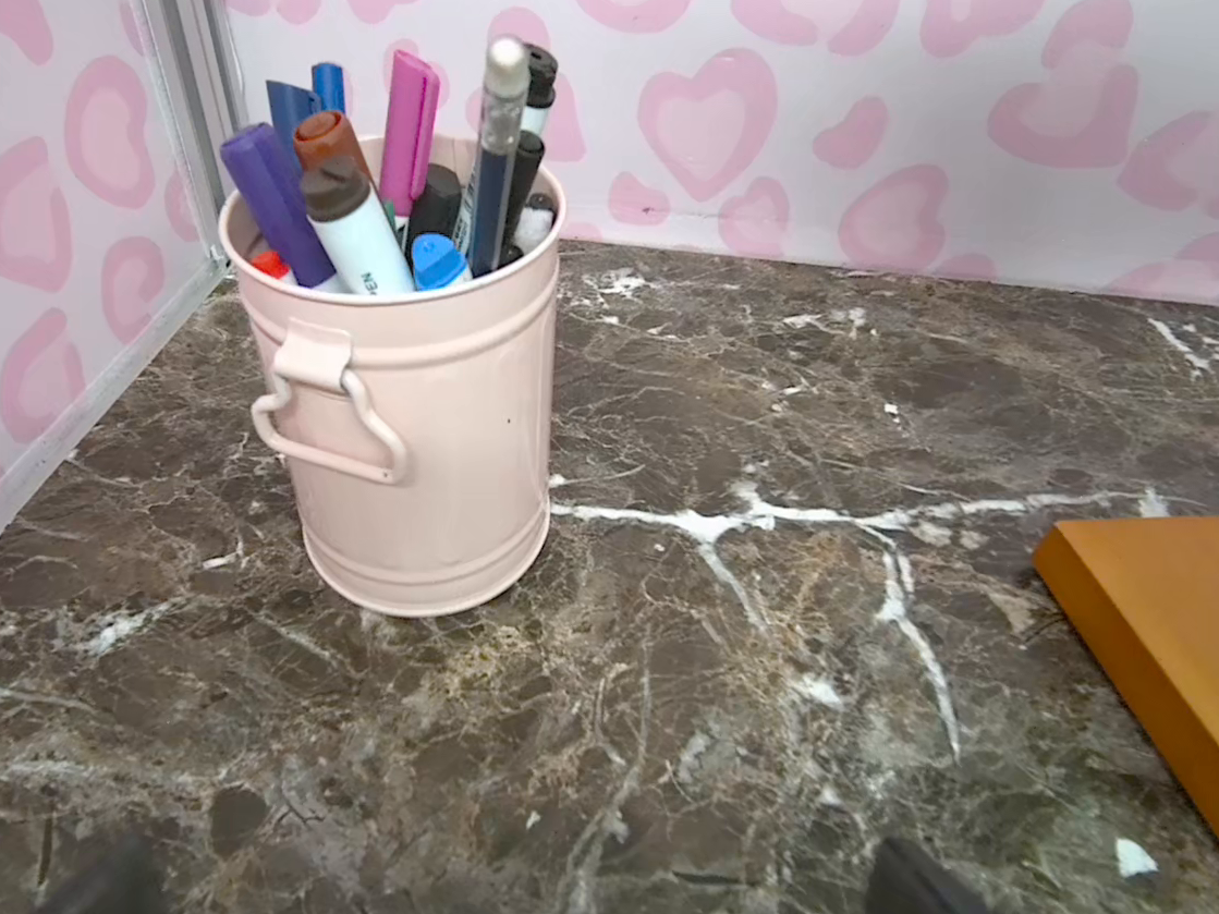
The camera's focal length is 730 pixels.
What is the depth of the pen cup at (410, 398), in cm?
20.5
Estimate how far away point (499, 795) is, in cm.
20.4
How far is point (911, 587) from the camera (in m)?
0.25
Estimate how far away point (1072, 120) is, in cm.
37.2
